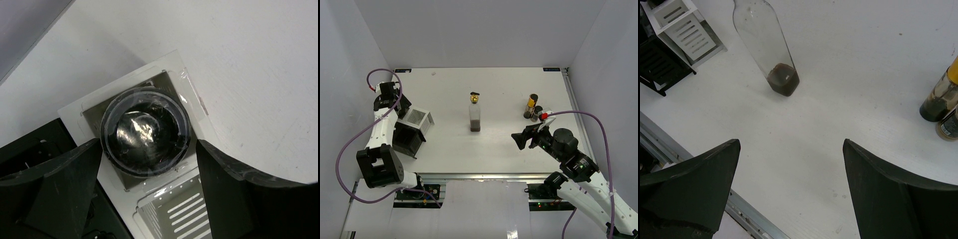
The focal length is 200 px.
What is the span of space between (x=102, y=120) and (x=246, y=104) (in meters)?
0.254

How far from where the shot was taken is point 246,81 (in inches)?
11.88

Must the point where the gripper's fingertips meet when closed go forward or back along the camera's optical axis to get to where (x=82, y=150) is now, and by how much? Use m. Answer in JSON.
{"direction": "back", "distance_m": 0.033}

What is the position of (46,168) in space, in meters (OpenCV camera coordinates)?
(-0.050, 0.021, 0.089)

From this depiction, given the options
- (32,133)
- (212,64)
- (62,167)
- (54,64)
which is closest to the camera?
(62,167)

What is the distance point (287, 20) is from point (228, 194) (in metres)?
0.330

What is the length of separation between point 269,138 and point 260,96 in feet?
0.236

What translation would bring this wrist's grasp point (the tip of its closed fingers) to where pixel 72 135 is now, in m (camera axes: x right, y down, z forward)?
(-0.060, -0.005, 0.004)

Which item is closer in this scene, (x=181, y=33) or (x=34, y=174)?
(x=34, y=174)

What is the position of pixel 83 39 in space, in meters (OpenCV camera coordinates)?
(-0.099, -0.113, 0.266)

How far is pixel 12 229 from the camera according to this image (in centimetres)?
6.4

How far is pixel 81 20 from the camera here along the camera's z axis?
26.3 centimetres

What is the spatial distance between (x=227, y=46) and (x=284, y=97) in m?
0.127

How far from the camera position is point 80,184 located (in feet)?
0.364

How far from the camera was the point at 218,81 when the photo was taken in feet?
0.972

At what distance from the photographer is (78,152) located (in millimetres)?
111

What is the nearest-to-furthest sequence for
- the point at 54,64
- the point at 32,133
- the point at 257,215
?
the point at 257,215 < the point at 32,133 < the point at 54,64

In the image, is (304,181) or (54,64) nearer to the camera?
(54,64)

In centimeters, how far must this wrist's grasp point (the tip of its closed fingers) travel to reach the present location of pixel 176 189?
6.9

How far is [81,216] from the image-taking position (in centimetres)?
11.3

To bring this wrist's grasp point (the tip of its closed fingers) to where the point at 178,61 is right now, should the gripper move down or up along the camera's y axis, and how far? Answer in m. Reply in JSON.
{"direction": "up", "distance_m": 0.065}

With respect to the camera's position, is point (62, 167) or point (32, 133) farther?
point (32, 133)

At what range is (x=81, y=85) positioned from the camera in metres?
0.273

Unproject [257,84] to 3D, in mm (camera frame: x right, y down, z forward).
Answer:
(160, -57, 305)

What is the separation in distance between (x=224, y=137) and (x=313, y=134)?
0.160 m

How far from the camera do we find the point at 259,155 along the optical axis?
0.321 meters
